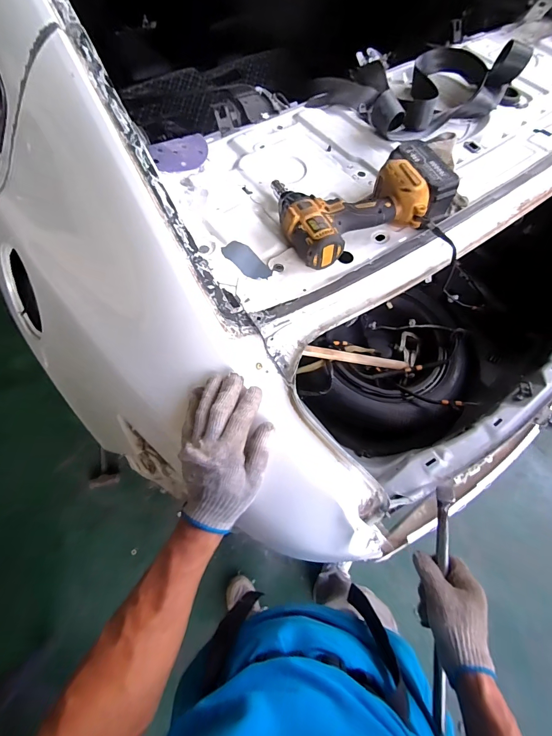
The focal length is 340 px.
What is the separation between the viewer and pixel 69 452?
145.9cm

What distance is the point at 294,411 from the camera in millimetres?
472

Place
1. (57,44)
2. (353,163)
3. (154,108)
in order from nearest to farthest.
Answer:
(57,44) < (353,163) < (154,108)

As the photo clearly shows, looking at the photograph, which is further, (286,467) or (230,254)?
(230,254)

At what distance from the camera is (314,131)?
63.6 cm

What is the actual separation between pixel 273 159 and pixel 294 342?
1.114ft

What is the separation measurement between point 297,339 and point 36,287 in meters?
0.471

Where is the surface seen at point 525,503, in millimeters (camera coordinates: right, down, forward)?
(1040, 564, 1413)

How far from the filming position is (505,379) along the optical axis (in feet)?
3.492

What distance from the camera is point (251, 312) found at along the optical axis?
1.491 ft

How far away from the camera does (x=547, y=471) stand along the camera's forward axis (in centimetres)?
145.5

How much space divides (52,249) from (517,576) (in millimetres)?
1811

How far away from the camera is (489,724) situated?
0.353 metres

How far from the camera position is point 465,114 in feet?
2.284

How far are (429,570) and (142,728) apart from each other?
1.216 feet

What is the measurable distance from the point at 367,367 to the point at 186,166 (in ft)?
2.451

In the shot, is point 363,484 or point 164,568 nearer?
point 164,568

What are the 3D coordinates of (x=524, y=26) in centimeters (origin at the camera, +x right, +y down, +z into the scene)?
(67.0, -92.4, 91.7)

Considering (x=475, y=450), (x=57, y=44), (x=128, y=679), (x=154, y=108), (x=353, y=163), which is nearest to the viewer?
(x=128, y=679)

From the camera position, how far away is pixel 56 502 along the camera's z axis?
54.62 inches

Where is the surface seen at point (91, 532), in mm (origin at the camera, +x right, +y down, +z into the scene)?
(-728, 649, 1335)

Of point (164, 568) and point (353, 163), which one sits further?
point (353, 163)

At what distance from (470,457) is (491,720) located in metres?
0.478
